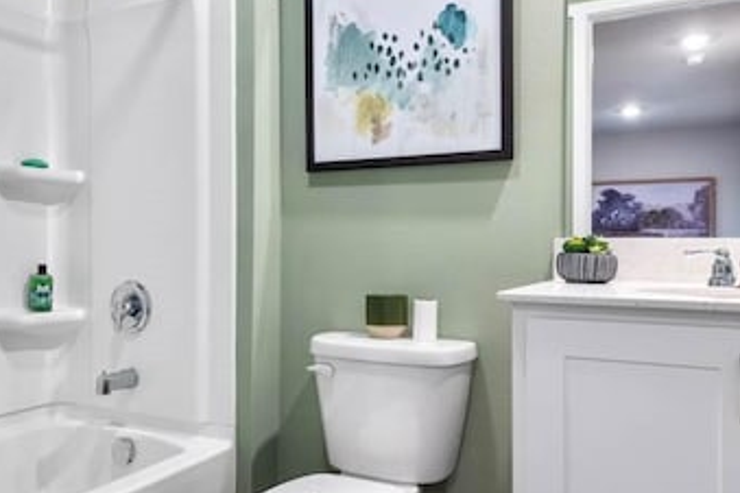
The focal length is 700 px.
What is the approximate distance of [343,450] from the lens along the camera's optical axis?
1966mm

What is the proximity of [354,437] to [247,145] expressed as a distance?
3.18ft

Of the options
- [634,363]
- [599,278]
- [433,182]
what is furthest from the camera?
[433,182]

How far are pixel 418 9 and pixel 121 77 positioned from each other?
103cm

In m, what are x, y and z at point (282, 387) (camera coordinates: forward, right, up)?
(2.33, -0.30, -0.48)

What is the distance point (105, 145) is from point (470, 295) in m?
1.36

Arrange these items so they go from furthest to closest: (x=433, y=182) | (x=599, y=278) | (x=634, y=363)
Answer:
(x=433, y=182)
(x=599, y=278)
(x=634, y=363)

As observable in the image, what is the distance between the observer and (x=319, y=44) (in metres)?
2.29

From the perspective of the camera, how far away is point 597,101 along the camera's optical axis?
200cm

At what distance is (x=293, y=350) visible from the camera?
2315 mm

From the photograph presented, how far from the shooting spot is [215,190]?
7.38ft

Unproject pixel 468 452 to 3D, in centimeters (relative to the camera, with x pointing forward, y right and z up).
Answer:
(206, 28, -61)

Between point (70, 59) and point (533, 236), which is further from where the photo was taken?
point (70, 59)

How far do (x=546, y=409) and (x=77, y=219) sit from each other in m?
1.81

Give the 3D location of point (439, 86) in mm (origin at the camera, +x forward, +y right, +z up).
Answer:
(2126, 196, 462)

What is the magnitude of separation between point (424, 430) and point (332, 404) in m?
0.27

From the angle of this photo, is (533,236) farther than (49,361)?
No

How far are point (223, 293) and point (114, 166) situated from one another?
2.05ft

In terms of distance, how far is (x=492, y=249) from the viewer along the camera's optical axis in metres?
2.06

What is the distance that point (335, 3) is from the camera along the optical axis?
2.27 meters

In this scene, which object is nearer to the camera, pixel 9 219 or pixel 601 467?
pixel 601 467

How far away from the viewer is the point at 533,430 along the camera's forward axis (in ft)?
4.78

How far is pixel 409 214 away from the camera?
2.17 m
